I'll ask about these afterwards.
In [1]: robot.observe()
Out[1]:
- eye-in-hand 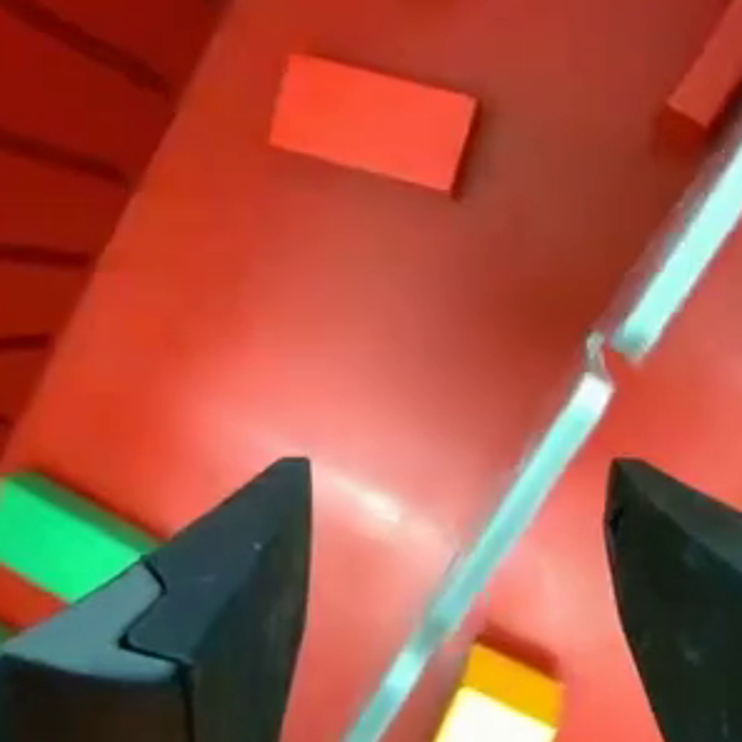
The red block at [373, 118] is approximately 3.0 cm in width.
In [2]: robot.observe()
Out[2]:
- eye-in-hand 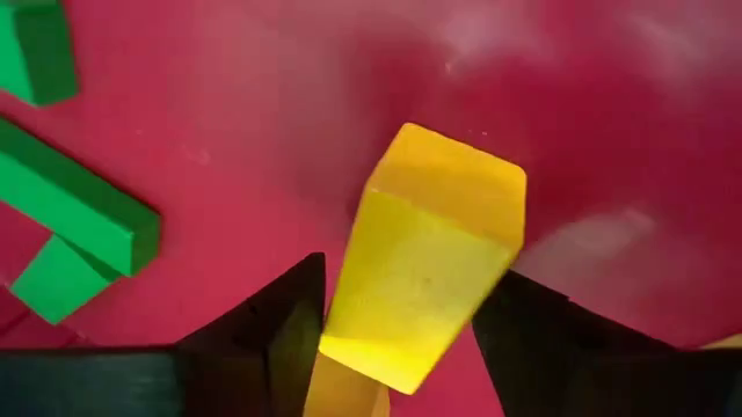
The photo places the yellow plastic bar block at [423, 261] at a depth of 7.6 cm.
